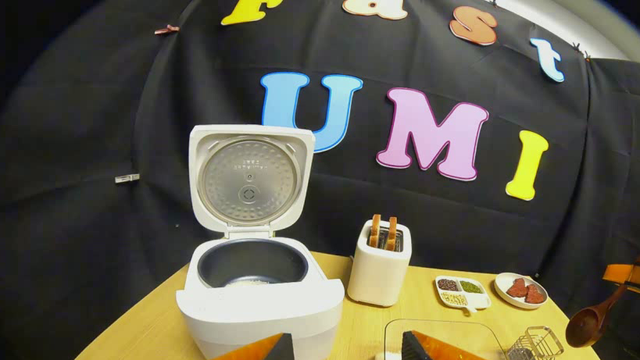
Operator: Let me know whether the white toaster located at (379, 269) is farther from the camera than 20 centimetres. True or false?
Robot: true
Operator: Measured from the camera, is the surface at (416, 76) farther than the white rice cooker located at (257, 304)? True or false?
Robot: true
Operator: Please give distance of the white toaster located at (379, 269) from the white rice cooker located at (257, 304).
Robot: 31.7 centimetres
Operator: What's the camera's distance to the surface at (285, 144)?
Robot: 48.9 centimetres
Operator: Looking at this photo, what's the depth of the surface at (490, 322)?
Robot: 42.0 centimetres
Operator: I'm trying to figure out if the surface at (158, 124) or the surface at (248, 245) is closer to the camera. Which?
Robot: the surface at (248, 245)
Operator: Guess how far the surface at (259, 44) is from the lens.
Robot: 78.4 centimetres
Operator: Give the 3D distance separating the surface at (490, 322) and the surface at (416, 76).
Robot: 87.2 centimetres
